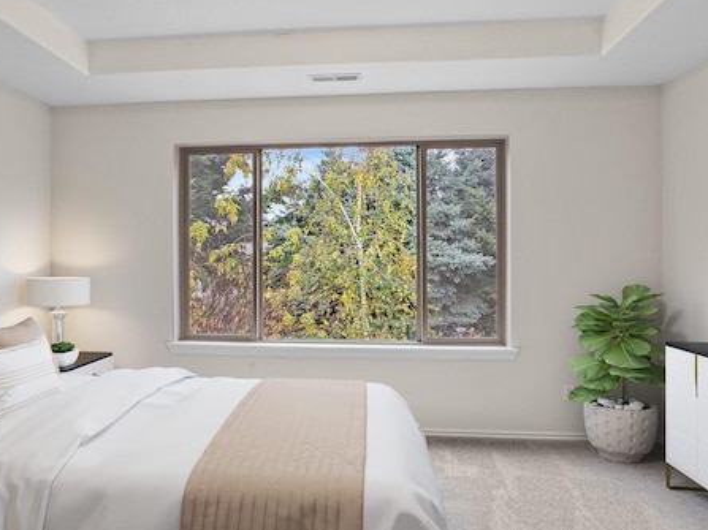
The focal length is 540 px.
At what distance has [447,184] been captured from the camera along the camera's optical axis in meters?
4.18

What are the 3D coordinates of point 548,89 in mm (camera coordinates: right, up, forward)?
(1369, 1249, 3982)

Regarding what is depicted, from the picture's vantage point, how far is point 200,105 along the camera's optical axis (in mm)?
4052

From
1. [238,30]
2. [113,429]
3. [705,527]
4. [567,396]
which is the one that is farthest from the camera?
[567,396]

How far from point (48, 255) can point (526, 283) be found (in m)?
3.63

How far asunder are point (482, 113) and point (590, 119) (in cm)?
74

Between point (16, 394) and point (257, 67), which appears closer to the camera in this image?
point (16, 394)

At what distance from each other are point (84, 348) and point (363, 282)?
225 centimetres

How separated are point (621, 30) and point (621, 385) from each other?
2239mm

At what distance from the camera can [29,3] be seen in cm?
278

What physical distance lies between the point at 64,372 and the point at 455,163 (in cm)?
308

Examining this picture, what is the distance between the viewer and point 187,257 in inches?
166

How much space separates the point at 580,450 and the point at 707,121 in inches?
87.9

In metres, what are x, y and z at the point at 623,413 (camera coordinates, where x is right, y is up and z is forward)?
(1.66, -0.93, 3.54)

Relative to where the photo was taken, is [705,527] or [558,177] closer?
[705,527]

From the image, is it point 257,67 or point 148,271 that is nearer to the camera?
point 257,67

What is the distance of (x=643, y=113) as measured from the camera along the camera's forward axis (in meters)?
3.97

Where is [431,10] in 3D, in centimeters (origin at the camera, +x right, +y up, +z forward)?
(43, 145, 312)

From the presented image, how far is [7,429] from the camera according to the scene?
6.20ft

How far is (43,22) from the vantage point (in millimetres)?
2918

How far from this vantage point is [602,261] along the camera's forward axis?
4.00 metres

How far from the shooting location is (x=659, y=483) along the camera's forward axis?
3.29 m

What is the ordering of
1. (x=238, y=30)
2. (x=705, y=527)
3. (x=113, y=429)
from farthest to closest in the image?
(x=238, y=30) > (x=705, y=527) > (x=113, y=429)
